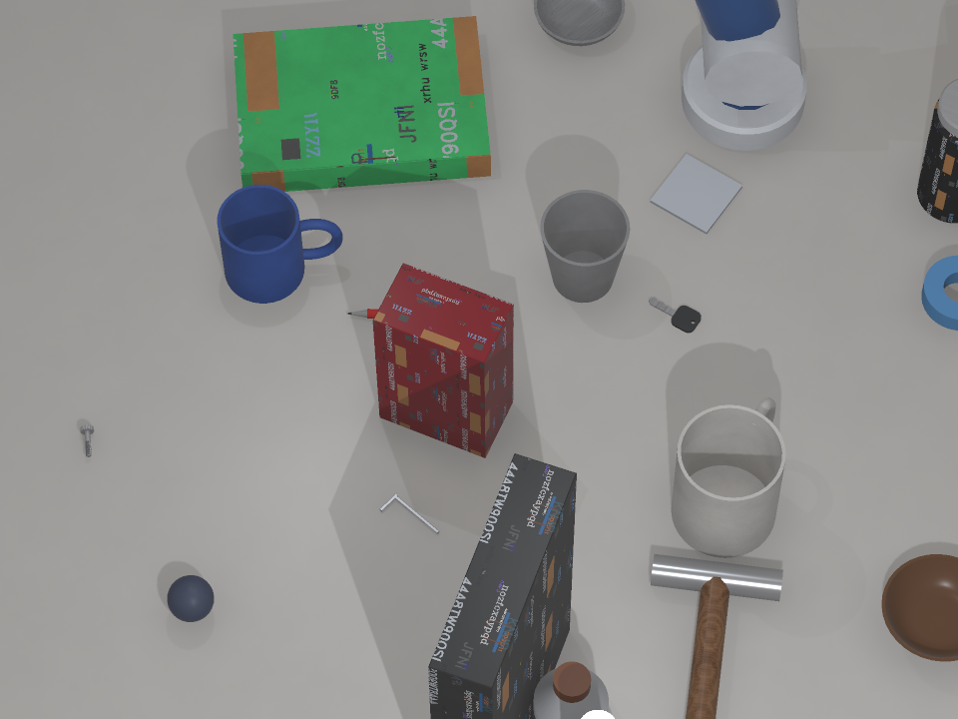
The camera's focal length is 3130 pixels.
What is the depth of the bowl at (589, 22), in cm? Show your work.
Real span ≈ 7.7 cm
Edge pixels: (538, 22), (620, 22)
Apparent span = 620 - 538 = 82 px
Distance = focal length · real span / apparent span = 3130 · 7.7 / 82 = 293.9 cm
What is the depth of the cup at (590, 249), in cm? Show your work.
Real span ≈ 9.8 cm
Edge pixels: (575, 191), (602, 296)
Apparent span = √((602 - 575)² + (296 - 191)²) = 108 px
Distance = focal length · real span / apparent span = 3130 · 9.8 / 108 = 284.0 cm
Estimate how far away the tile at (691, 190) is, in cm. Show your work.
Real span ≈ 6.1 cm
Edge pixels: (667, 177), (724, 209)
Apparent span = √((724 - 667)² + (209 - 177)²) = 65 px
Distance = focal length · real span / apparent span = 3130 · 6.1 / 65 = 293.7 cm
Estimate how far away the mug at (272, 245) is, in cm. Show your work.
Real span ≈ 9.9 cm
Edge pixels: (226, 198), (302, 276)
Apparent span = √((302 - 226)² + (276 - 198)²) = 109 px
Distance = focal length · real span / apparent span = 3130 · 9.9 / 109 = 284.3 cm
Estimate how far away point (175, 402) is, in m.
2.757
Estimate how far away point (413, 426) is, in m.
2.735
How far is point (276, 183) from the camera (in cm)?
285.1
